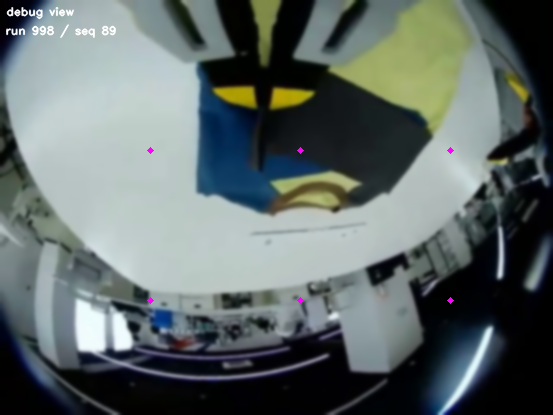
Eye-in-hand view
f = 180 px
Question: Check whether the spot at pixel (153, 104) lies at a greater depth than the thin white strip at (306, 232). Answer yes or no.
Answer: no

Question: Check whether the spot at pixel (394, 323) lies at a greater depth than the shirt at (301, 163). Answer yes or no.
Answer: yes

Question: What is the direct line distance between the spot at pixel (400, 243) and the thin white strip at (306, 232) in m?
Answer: Around 0.806m.

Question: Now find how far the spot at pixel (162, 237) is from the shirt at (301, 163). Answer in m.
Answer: Estimated: 0.283m.

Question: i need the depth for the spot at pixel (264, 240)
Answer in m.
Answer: Its depth is about 0.369m.

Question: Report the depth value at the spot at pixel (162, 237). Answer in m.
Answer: That's 0.301m.

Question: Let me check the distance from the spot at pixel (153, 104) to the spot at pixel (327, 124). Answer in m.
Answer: That's roughly 0.175m.

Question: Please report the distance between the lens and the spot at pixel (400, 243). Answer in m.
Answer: It's about 0.790m away.

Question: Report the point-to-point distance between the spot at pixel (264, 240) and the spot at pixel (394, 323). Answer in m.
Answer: Around 2.933m, point to point.

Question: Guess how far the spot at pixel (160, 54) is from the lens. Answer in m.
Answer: Looks like 0.096m.

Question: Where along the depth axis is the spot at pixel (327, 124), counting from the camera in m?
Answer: That's 0.177m.

